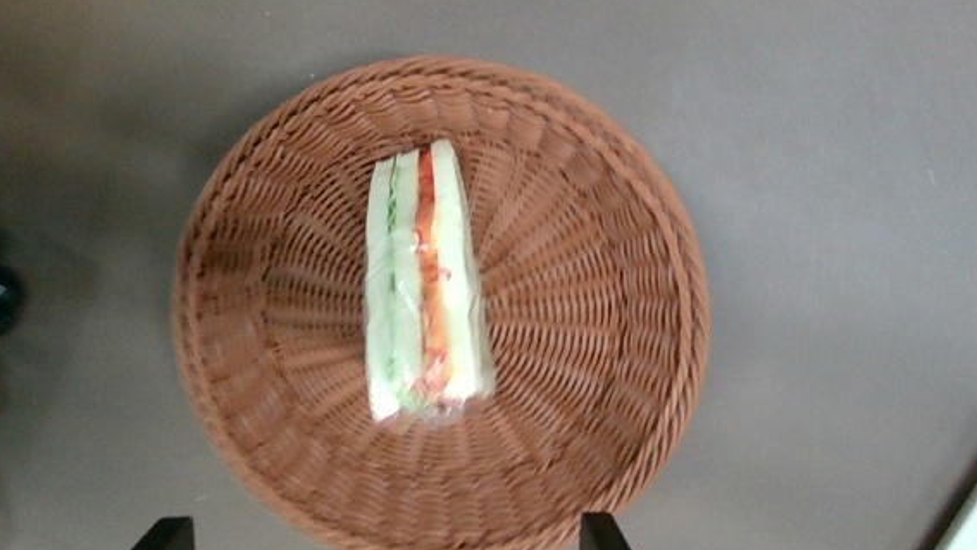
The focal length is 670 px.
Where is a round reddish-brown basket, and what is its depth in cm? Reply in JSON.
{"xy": [584, 240], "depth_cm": 39.5}
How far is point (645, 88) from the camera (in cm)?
38.6
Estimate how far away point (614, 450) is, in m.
0.391
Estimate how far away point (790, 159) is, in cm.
39.3
